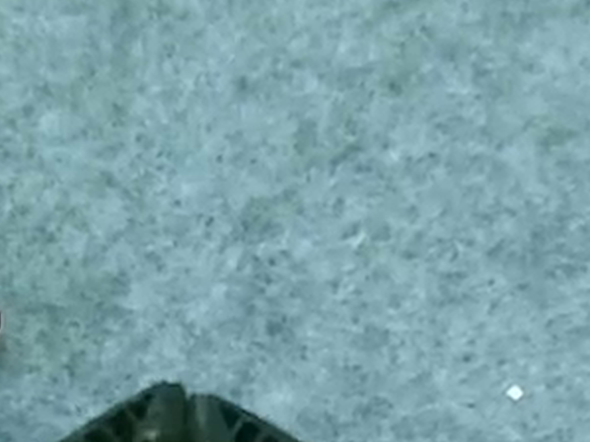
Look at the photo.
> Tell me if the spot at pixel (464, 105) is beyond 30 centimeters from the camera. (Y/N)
N
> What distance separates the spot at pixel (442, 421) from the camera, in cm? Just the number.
14.0
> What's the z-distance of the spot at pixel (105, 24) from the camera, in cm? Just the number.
14.9
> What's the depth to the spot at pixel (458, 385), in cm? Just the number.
14.0
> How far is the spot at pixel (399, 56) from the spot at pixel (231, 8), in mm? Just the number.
28
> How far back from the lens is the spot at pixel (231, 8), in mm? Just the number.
147
